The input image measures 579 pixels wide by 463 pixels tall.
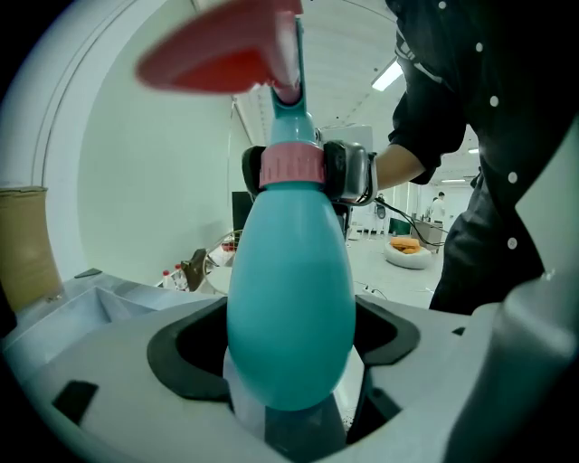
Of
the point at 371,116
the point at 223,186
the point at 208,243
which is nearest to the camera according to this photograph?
the point at 208,243

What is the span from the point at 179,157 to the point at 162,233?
0.553 meters

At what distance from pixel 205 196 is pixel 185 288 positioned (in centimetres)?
93.0

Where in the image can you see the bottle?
[289, 299]

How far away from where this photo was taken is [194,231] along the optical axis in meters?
1.054

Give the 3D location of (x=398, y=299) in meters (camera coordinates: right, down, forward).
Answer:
(1.342, 0.847, 1.329)

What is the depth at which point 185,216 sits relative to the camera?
3.005 ft

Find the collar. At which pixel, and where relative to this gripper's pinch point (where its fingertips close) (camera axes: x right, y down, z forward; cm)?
(291, 165), offset (-0.7, -8.8, -4.2)

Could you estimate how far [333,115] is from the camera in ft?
7.443

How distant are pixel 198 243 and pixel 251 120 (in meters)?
2.568

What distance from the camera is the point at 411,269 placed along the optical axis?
201.4 centimetres

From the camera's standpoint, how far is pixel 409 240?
2.197 meters

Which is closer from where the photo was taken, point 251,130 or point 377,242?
point 251,130

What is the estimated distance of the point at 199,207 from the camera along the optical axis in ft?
3.655

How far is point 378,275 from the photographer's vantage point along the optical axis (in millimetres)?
1891

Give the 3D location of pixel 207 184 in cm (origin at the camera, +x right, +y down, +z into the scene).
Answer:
(-84.9, -48.3, 124.1)

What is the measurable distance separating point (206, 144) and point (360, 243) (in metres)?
3.906

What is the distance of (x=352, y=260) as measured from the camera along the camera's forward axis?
8.067ft

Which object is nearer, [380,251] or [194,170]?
[194,170]
